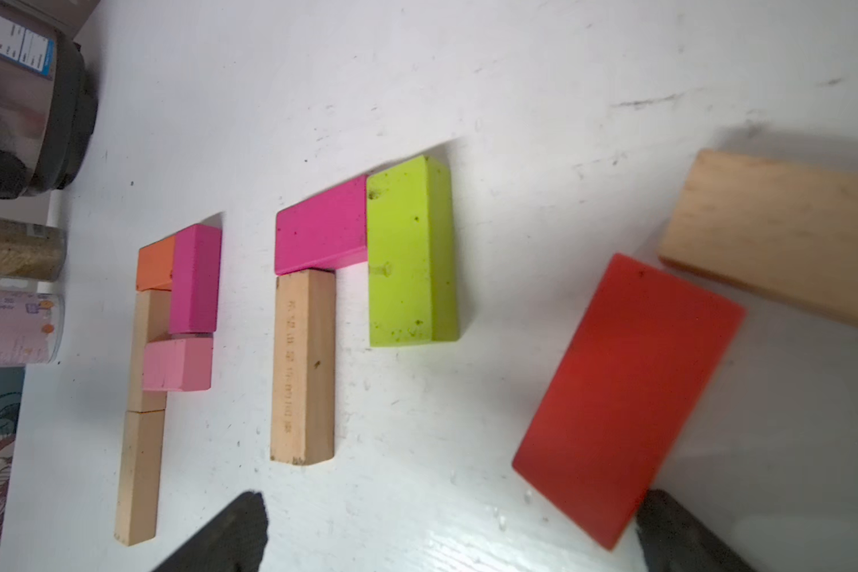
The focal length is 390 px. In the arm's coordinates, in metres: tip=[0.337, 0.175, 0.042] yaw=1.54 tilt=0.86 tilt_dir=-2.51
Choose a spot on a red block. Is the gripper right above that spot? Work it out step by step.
Red block: at (626, 392)
Spot straight below the gripper: (511, 483)
Gap right in the image ≈ 0.038 m
Gap up in the image ≈ 0.028 m
Image right, in the arm's axes = (cos(yaw), sin(yaw)) = (cos(1.54), sin(1.54)) = (0.031, 1.000)
Image up, in the arm's axes = (-sin(yaw), cos(yaw)) = (-1.000, 0.031)
Move = gap right * image right + gap up * image up = 0.038 * (0.031, 1.000) + 0.028 * (-1.000, 0.031) = (-0.027, 0.039) m
New position = tip + move = (0.337, 0.175) + (-0.027, 0.039) = (0.310, 0.214) m
Length of the move = sqrt((-0.027)^2 + 0.039^2) = 0.047 m
Lined up (within 0.02 m)? 0.047 >= 0.02, so no
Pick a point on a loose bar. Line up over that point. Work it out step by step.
Loose bar: at (833, 255)
Spot straight below the gripper: (511, 483)
Gap right in the image ≈ 0.076 m
Gap up in the image ≈ 0.053 m
Image right, in the arm's axes = (cos(yaw), sin(yaw)) = (cos(1.54), sin(1.54)) = (0.031, 1.000)
Image up, in the arm's axes = (-sin(yaw), cos(yaw)) = (-1.000, 0.031)
Move = gap right * image right + gap up * image up = 0.076 * (0.031, 1.000) + 0.053 * (-1.000, 0.031) = (-0.051, 0.078) m
New position = tip + move = (0.337, 0.175) + (-0.051, 0.078) = (0.286, 0.253) m
Length of the move = sqrt((-0.051)^2 + 0.078^2) = 0.093 m
Lined up to begin with (within 0.02 m)? 0.093 >= 0.02, so no
